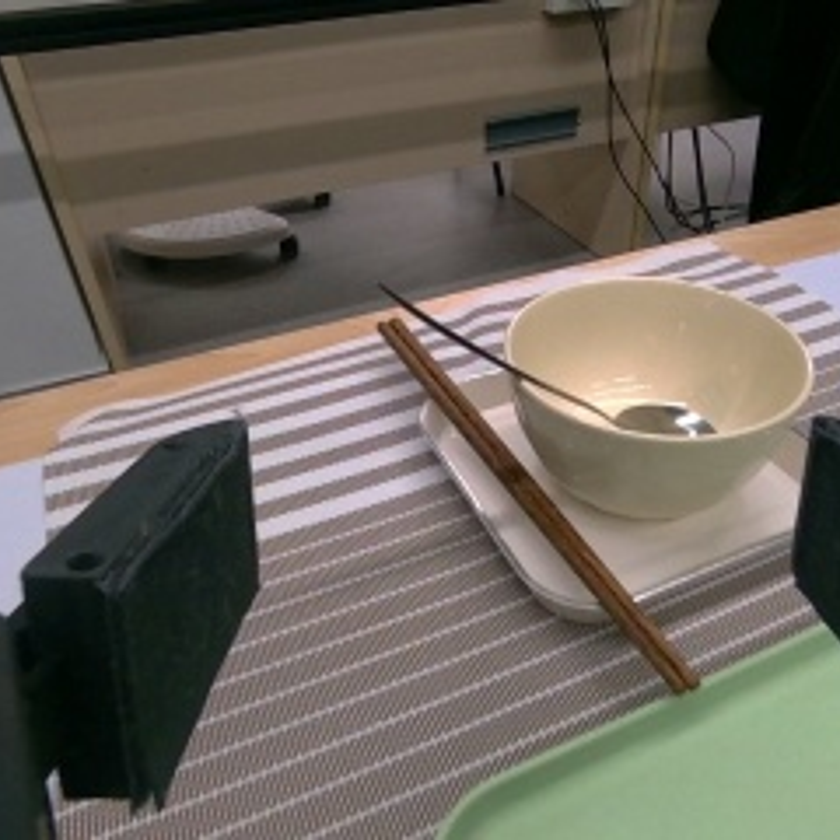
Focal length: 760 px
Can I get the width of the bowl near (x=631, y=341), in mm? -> 109 mm
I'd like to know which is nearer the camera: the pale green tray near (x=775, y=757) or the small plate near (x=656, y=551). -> the pale green tray
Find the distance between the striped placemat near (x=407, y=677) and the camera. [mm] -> 265 mm
